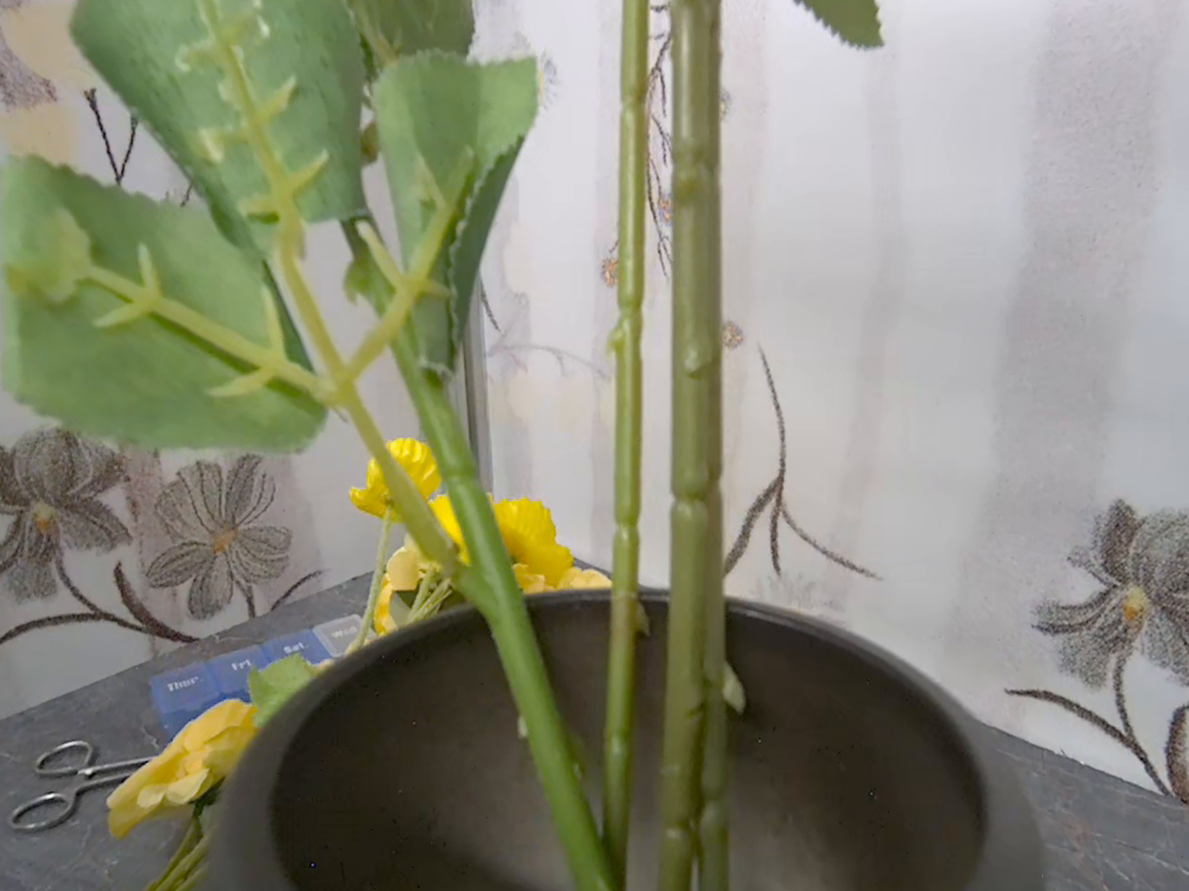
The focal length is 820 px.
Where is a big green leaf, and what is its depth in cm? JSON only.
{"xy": [126, 382], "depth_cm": 8.9}
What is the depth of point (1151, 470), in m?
0.393
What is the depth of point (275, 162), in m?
0.093
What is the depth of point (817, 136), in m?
0.456
